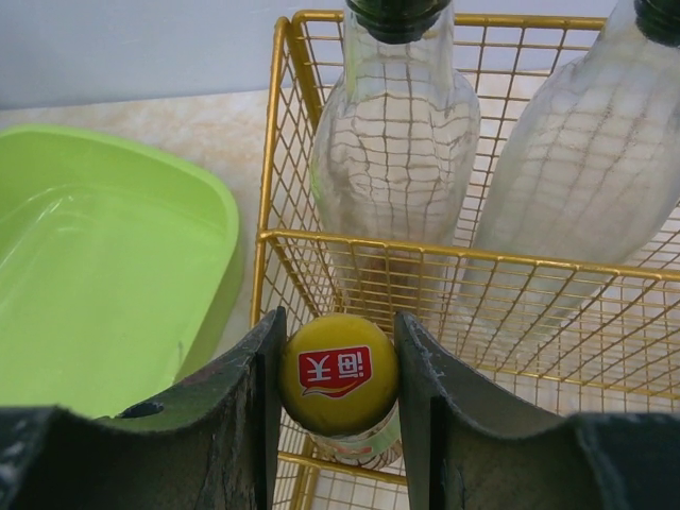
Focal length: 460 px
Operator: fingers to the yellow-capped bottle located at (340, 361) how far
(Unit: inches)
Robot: 1.4 in
